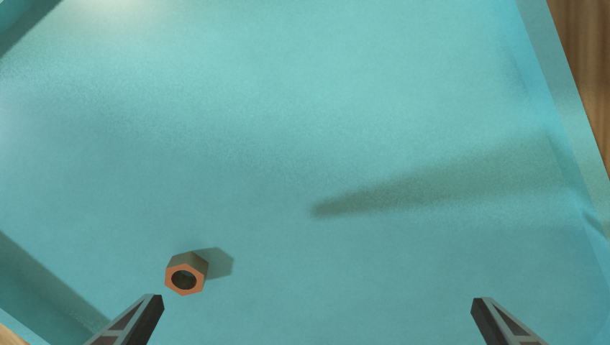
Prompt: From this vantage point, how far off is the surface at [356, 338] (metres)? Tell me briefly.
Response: The surface at [356, 338] is at a depth of 0.18 metres.

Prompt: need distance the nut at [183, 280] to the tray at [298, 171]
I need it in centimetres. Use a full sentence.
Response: A straight line from the nut at [183, 280] to the tray at [298, 171] would be 7 centimetres long.

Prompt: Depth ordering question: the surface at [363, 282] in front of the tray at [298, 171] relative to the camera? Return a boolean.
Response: False

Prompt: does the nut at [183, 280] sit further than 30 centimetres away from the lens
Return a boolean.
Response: False

